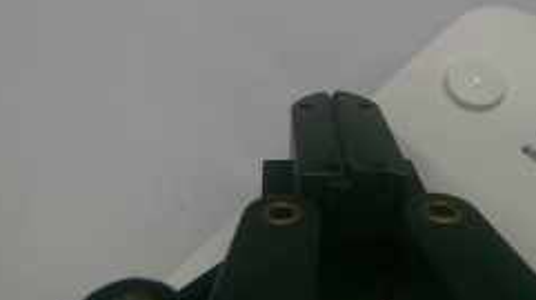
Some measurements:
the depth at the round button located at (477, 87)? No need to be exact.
13 centimeters
